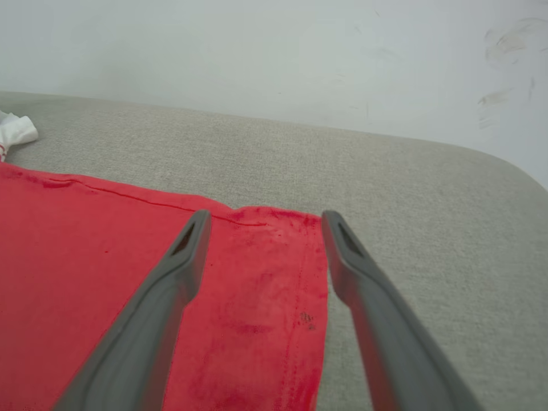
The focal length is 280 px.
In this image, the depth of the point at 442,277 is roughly 20 centimeters.
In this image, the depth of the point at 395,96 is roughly 50 centimeters.
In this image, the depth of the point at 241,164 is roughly 27 centimeters.
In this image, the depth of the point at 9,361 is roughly 13 centimeters.
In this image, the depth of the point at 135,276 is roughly 17 centimeters.
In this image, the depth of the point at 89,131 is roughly 30 centimeters.
